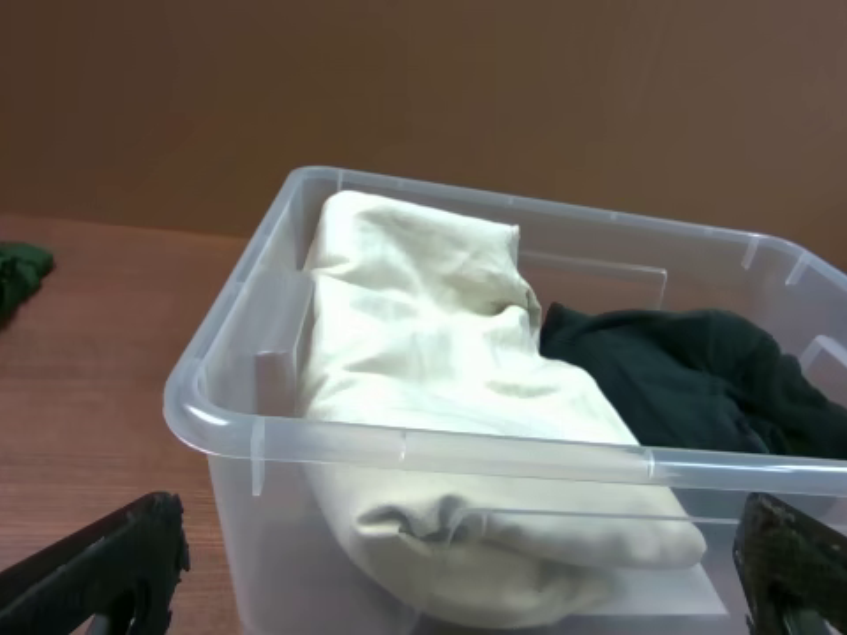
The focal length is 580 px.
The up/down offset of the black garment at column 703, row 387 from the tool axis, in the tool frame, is 128 mm down.
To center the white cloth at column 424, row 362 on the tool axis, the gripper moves 21 mm left and 84 mm down.
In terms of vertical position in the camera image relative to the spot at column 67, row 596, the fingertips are further up.
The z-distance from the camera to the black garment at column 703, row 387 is 366 mm.
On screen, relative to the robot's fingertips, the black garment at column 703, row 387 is higher.
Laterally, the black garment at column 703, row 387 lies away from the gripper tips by 153 mm right.
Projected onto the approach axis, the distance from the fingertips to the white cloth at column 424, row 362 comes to 196 mm.
